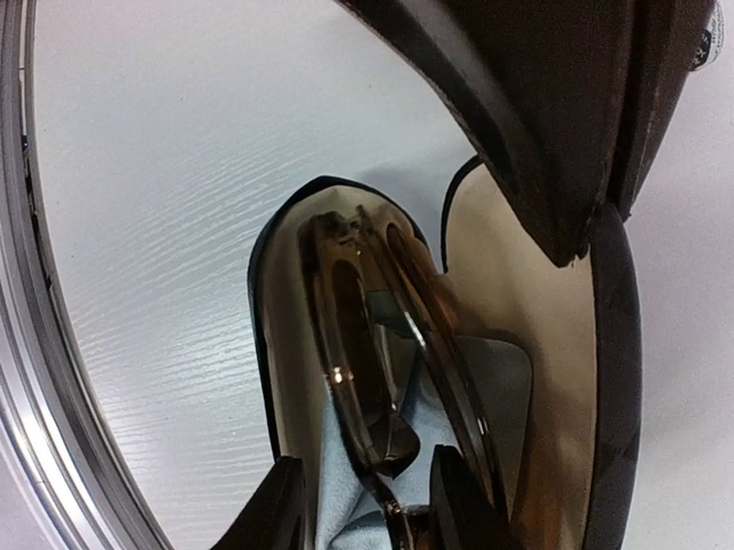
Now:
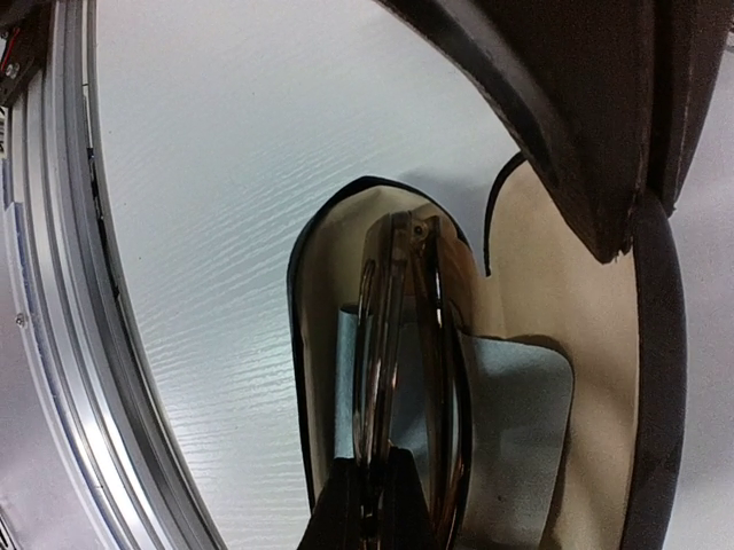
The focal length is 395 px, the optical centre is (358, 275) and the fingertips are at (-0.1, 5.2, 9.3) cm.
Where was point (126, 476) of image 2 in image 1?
[67, 469]
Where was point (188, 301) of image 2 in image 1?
[119, 299]
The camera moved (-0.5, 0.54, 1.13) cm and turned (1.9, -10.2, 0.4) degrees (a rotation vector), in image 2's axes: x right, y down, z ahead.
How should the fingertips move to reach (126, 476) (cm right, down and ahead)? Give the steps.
Match in image 1: (67, 469)
Lens distortion: too large to triangulate
Depth: about 18.0 cm
Right of the camera: about -13.4 cm
Down from the camera: about 11.5 cm
Offset = (right, down, depth) - fingertips = (-13.4, 11.5, 18.0) - (-0.1, 5.2, 9.3) = (-13.3, 6.3, 8.7) cm
Between the fingers? no
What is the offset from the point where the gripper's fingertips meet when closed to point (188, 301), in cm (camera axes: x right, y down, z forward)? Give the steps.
Match in image 1: (119, 299)
Lens distortion: too large to triangulate
Depth: about 17.0 cm
Right of the camera: about -7.8 cm
Down from the camera: about 1.2 cm
Offset = (right, down, depth) - fingertips = (-7.8, 1.2, 17.0) - (-0.1, 5.2, 9.3) = (-7.7, -4.0, 7.7) cm
Between the fingers? no
